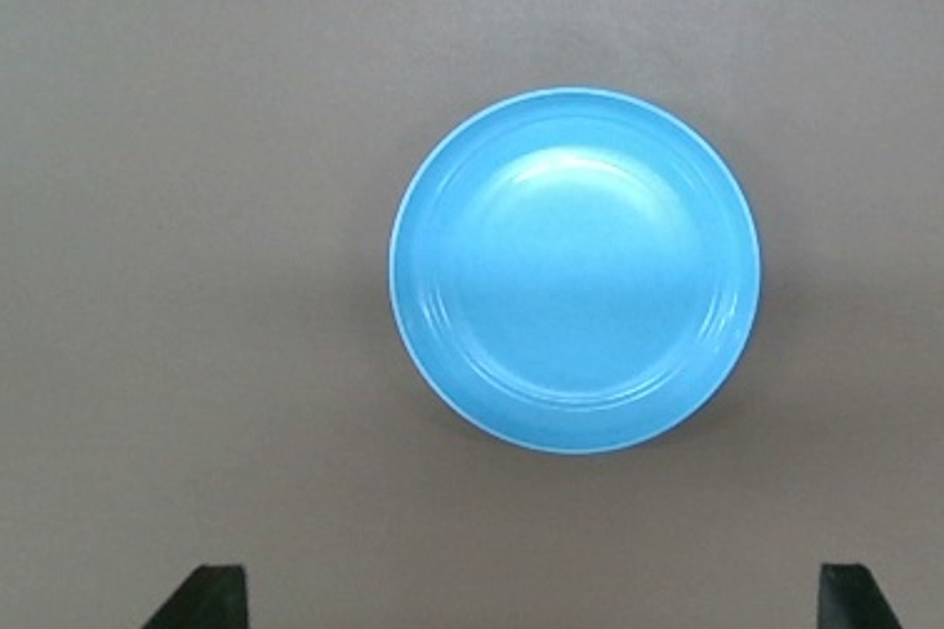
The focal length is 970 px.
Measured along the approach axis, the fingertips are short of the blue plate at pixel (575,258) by 37 cm.
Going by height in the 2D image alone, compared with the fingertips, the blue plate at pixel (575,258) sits higher.
